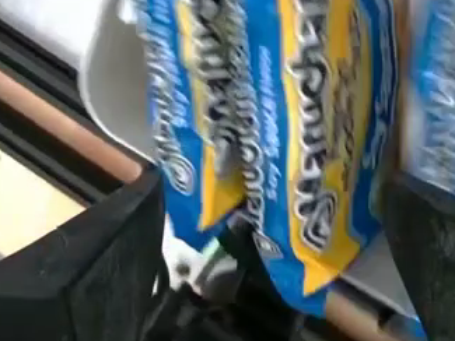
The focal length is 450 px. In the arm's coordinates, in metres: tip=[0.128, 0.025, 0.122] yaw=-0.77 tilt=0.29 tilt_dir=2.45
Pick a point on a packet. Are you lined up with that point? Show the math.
Packet: at (312, 0)
Spot straight below the gripper: (303, 138)
Error right in the image ≈ 0.000 m
Error up in the image ≈ 0.040 m
Image right, in the arm's axes = (cos(yaw), sin(yaw)) = (cos(-0.77), sin(-0.77)) = (0.718, -0.696)
Image up, in the arm's axes = (-sin(yaw), cos(yaw)) = (0.696, 0.718)
Move = error right * image right + error up * image up = 0.000 * (0.718, -0.696) + 0.040 * (0.696, 0.718) = (0.028, 0.029) m
Goal = tip + move = (0.128, 0.025) + (0.028, 0.029) = (0.156, 0.054) m
Length of the move = sqrt(0.028^2 + 0.029^2) = 0.040 m
Lined up (within 0.02 m)? 0.040 >= 0.02, so no
